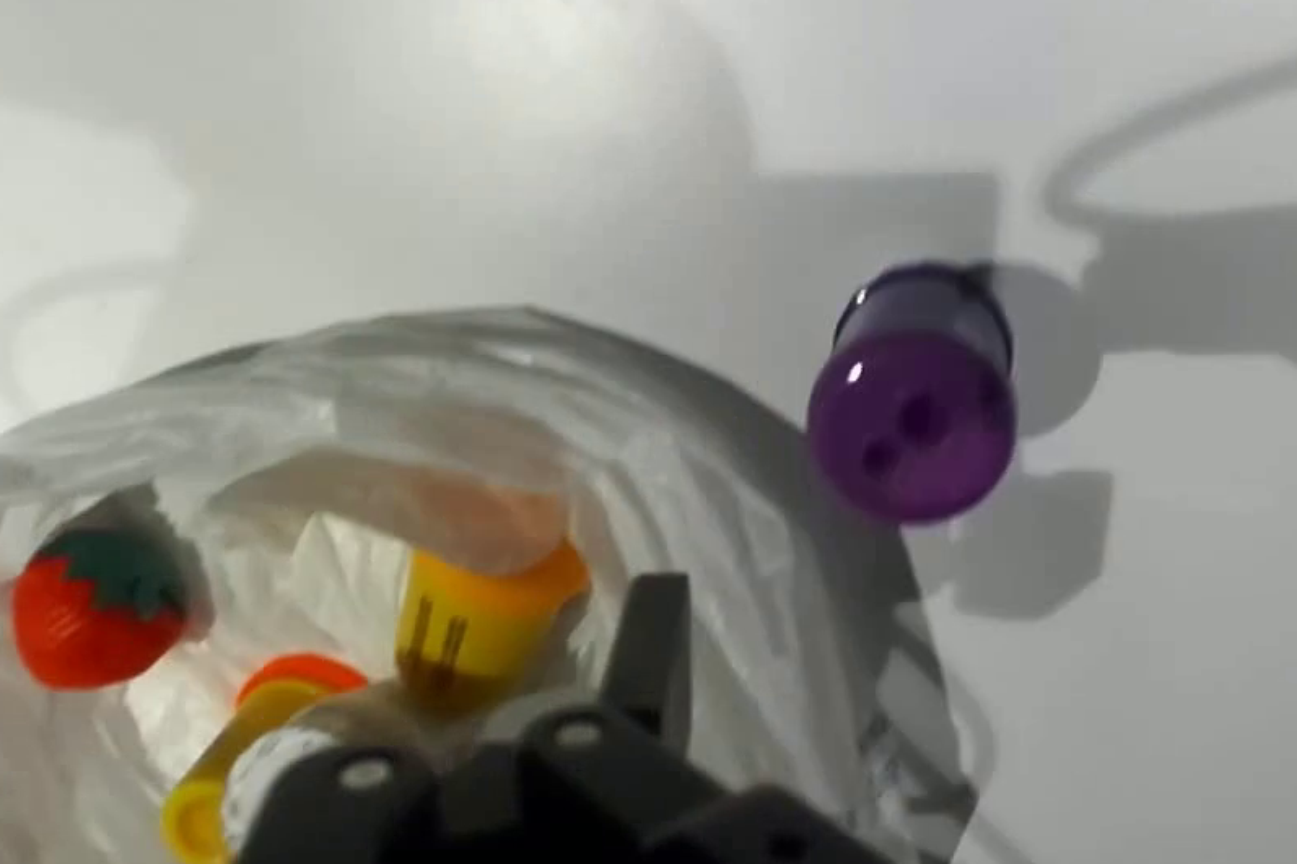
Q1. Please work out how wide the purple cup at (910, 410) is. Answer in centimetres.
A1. 4.2 centimetres.

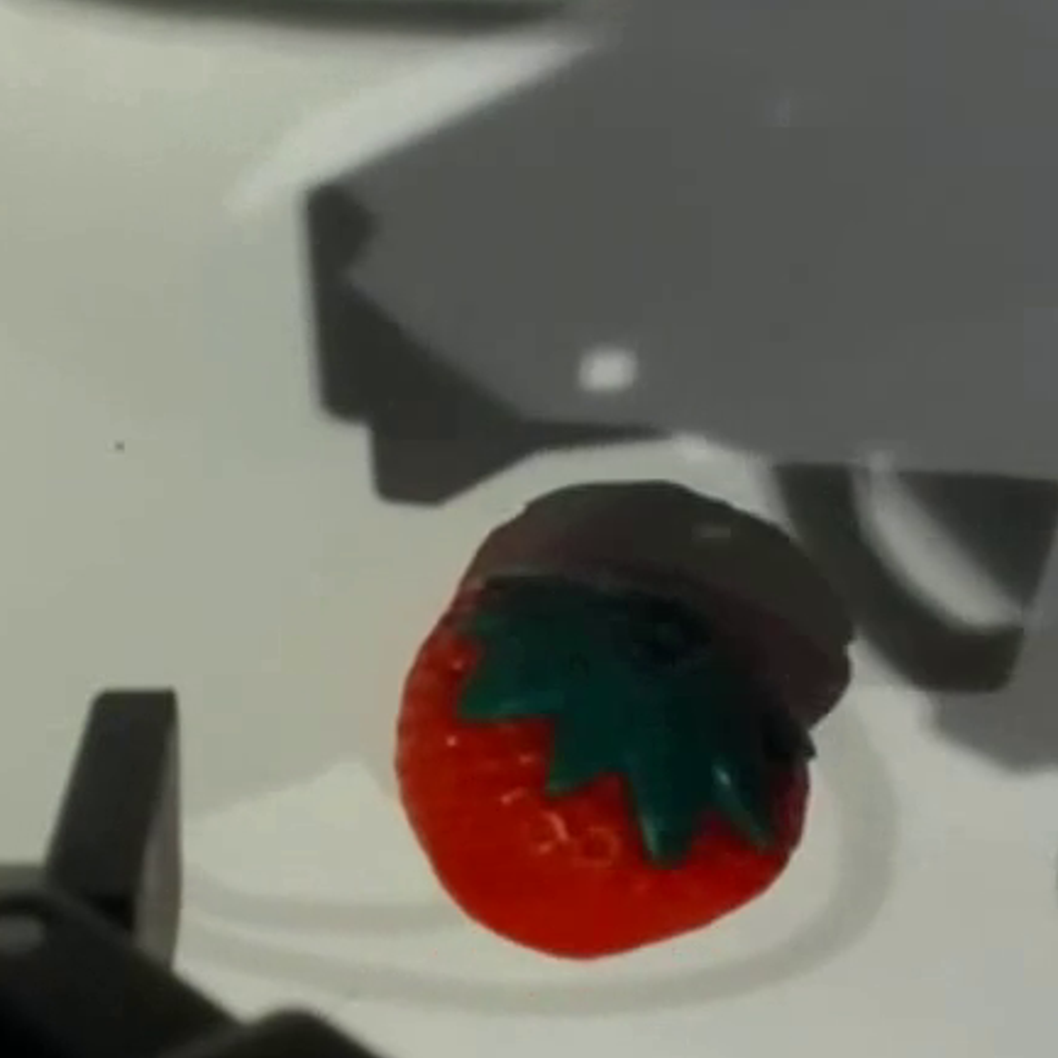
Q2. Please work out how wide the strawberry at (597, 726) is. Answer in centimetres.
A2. 4.4 centimetres.

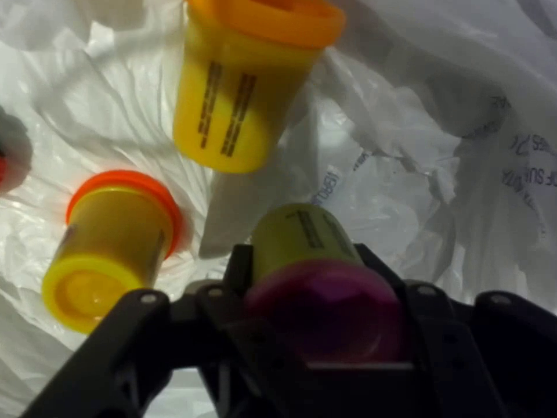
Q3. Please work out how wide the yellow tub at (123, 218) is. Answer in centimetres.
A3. 3.7 centimetres.

